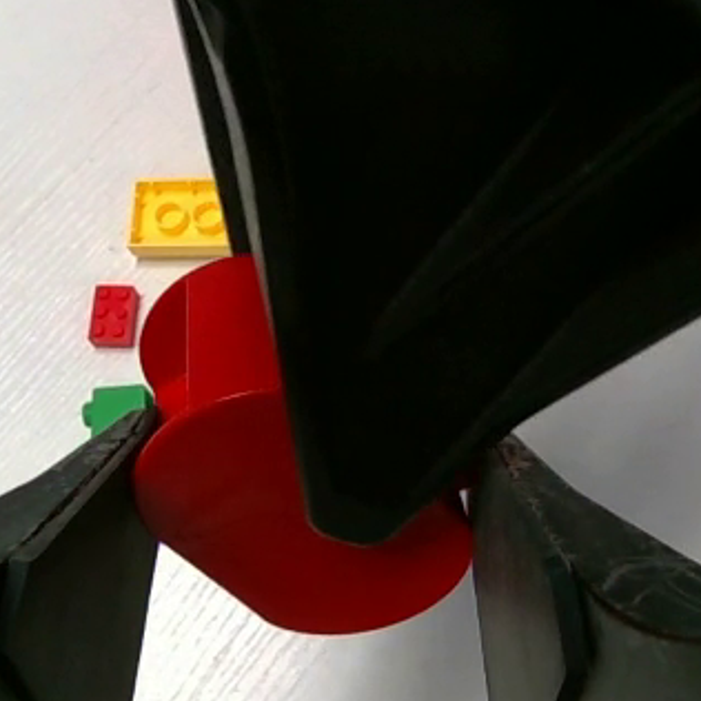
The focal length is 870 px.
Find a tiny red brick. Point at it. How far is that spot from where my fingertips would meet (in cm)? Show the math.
Where the fingertips would meet: at (318, 435), depth ≈ 14.9 cm
Tiny red brick: at (116, 300), depth ≈ 35.2 cm
Ahead = object depth - fingertip depth = 35.2 - 14.9 = 20.3 cm
Right of the fingertips ≈ -8.9 cm
Down from the fingertips ≈ -3.1 cm
Distance = √(ahead² + right² + down²) = √(20.3² + (-8.9)² + (-3.1)²) = 22.4 cm
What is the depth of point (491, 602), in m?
0.12
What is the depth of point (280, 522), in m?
0.12
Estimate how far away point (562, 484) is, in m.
0.11
